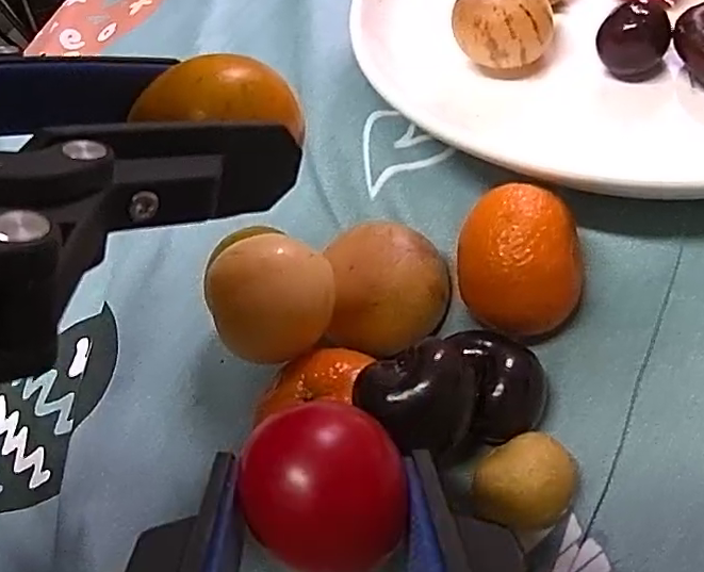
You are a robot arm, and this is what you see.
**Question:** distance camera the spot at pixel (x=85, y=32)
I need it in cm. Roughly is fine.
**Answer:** 44

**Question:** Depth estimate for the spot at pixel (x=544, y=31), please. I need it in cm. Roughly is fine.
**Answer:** 23

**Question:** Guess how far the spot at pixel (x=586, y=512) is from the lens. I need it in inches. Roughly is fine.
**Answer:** 7

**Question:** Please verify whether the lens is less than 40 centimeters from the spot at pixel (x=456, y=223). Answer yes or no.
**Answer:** Yes.

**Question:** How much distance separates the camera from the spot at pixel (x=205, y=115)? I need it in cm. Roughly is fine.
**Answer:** 13

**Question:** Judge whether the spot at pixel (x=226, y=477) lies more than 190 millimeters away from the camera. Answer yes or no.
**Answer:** No.

